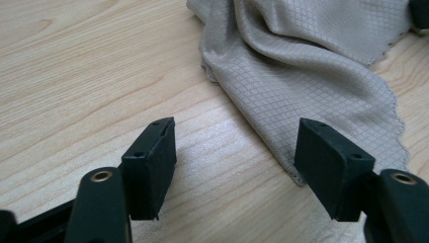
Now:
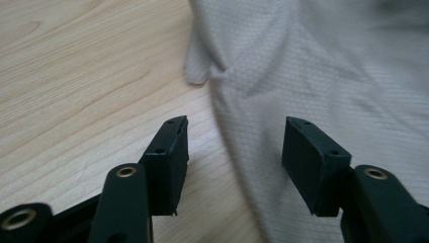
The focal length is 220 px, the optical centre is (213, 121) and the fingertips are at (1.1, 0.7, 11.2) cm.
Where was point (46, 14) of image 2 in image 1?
[58, 12]
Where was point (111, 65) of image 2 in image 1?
[123, 68]
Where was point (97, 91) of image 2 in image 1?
[106, 96]
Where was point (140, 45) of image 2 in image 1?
[153, 48]
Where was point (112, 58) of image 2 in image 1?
[124, 61]
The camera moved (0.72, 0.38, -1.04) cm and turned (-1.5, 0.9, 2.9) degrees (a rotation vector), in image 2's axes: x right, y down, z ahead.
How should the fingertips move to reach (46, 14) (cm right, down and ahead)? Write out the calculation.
Match in image 1: (58, 12)
Lens distortion: small
Without the rotation = (58, 12) rotated by (1.5, -0.9, -2.9) degrees = (45, 12)
Disparity in y = 12 - 14 = -2 px, too small to triangulate
Estimated depth ~ 17.2 cm
Right of the camera ~ -13.3 cm
Down from the camera ~ -8.4 cm
Offset = (right, down, depth) - fingertips = (-13.3, -8.4, 17.2) - (1.1, 0.7, 11.2) = (-14.4, -9.1, 6.0) cm
Between the fingers? no
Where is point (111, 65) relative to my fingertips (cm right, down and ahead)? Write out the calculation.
Match in image 1: (123, 68)
Lens distortion: small
Without the rotation = (123, 68) rotated by (1.5, -0.9, -2.9) degrees = (116, 66)
Disparity in x = 116 - 111 = 5 px, too small to triangulate
Estimated depth ~ 14.5 cm
Right of the camera = (x - centre x) * depth / focal length = (111 - 213) * 14.5 / 220 = -6.7 cm
Down from the camera = (y - centre y) * depth / focal length = (65 - 121) * 14.5 / 220 = -3.7 cm
Offset = (right, down, depth) - fingertips = (-6.7, -3.7, 14.5) - (1.1, 0.7, 11.2) = (-7.8, -4.4, 3.3) cm
Between the fingers? no
